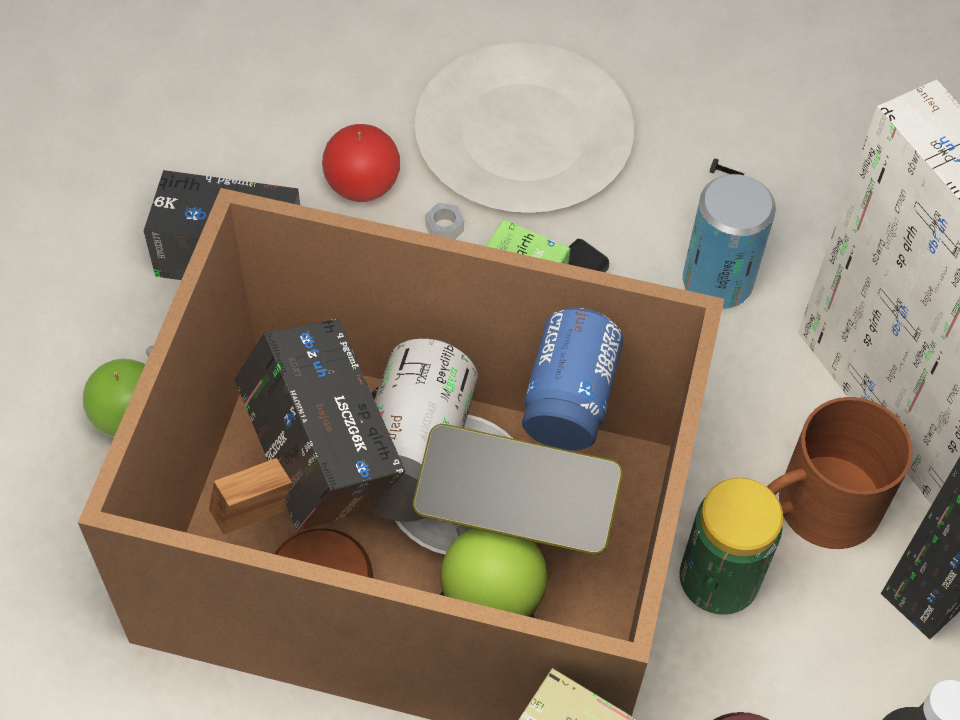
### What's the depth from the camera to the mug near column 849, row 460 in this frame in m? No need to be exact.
1.4 meters

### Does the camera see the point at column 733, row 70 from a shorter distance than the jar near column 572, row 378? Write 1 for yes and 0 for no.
0

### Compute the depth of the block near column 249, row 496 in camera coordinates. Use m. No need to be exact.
1.2 meters

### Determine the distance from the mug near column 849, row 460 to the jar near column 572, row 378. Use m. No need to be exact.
0.3 meters

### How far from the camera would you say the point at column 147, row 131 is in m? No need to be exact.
1.6 meters

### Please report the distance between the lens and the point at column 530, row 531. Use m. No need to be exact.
1.2 meters

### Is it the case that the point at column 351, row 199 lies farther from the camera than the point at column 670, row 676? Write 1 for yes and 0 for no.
1

